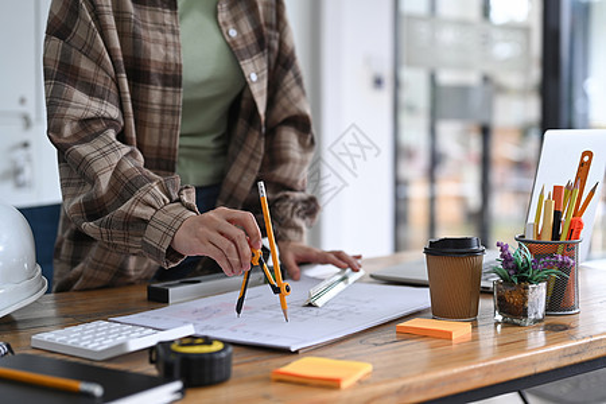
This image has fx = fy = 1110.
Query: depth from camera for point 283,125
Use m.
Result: I'd say 2.099 m.
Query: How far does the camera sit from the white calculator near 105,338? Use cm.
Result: That's 131.3 cm.
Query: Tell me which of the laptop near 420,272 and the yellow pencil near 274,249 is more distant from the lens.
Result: The laptop is further away.
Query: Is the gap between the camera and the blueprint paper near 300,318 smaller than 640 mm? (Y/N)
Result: N
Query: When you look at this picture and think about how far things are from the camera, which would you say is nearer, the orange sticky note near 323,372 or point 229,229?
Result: It's the orange sticky note near 323,372.
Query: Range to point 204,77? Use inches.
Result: I'd estimate 78.1 in.
